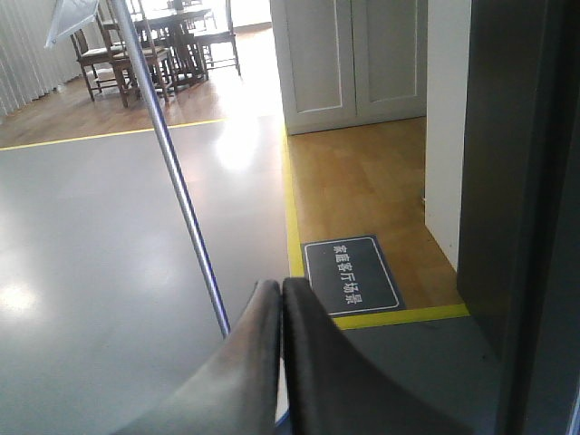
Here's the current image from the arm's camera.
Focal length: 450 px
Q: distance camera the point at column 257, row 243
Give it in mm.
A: 1881
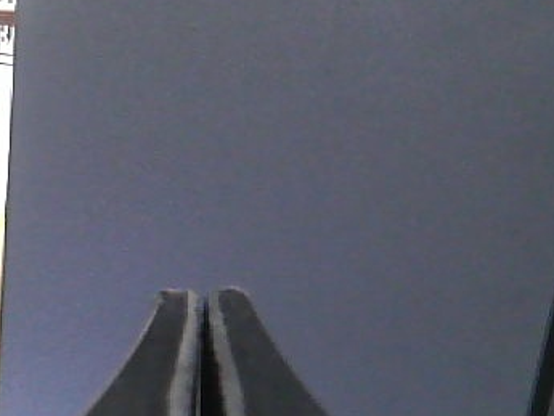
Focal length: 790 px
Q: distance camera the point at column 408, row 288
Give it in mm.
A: 563
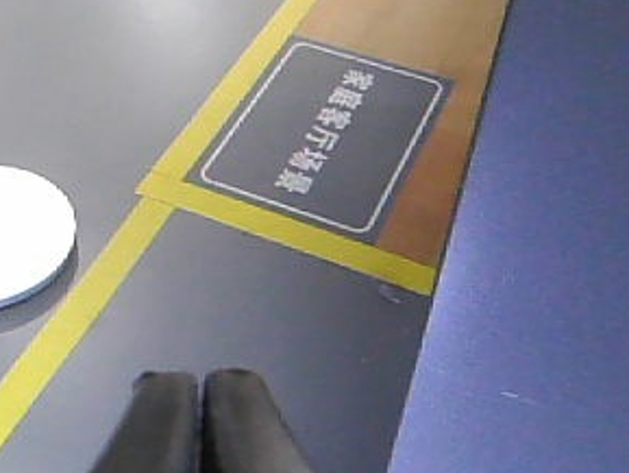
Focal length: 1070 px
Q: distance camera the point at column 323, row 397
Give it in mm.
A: 1387
